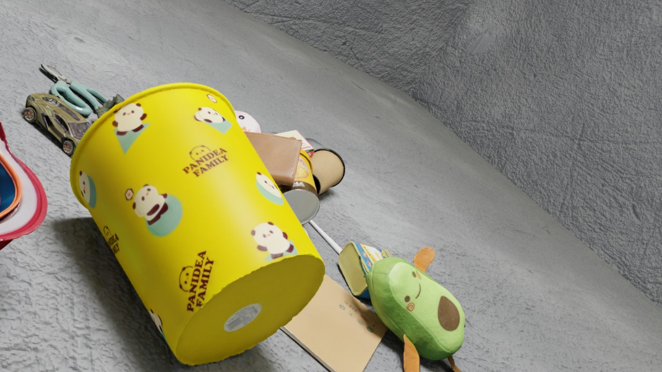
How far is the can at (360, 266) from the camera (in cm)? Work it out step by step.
Edge pixels: (383, 249), (358, 298)
Actual size ≈ 9.4 cm
Apparent size = √((383 - 358)² + (298 - 249)²) = 55 px
Focal length ≈ 570 px
Depth = focal length · actual size / apparent size = 570 · 9.4 / 55 = 97.4 cm
